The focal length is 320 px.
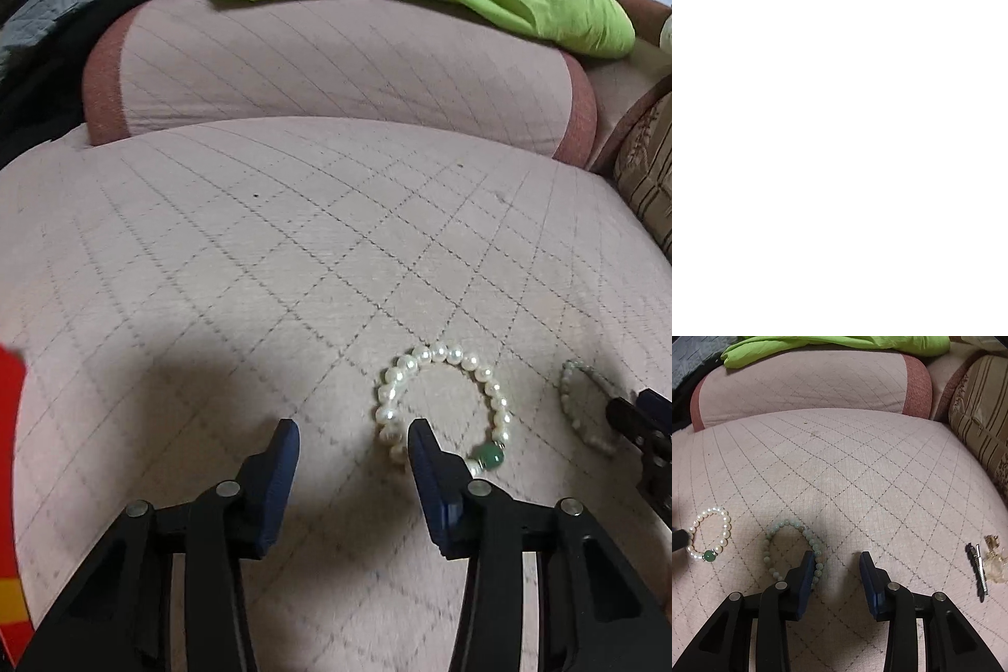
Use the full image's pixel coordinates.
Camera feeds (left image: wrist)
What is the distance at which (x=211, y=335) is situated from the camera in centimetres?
14.5

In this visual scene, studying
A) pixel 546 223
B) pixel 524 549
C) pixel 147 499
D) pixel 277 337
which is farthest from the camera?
pixel 546 223

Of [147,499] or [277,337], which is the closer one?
[147,499]

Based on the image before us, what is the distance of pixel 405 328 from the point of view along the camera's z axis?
157 millimetres

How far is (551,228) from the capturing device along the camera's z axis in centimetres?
22.1

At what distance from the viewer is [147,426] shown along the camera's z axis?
12.0 centimetres

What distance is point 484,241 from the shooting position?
7.81 inches

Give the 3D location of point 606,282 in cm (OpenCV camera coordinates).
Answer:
(23.3, -4.9, 19.7)

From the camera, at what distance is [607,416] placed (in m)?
0.138

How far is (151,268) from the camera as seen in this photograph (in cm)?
16.2

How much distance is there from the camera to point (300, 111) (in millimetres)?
314

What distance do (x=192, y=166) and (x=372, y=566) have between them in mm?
296

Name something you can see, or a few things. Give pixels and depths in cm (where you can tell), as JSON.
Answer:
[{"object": "pink quilted cushion", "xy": [306, 249], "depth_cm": 17.7}, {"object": "white pearl bracelet", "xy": [440, 355]}]

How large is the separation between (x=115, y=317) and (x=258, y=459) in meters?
0.121

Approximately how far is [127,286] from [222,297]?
0.063 metres

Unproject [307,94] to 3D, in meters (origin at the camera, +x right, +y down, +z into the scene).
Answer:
(-0.039, -0.288, 0.298)

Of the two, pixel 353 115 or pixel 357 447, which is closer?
pixel 357 447

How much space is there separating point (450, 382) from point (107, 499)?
0.171 metres
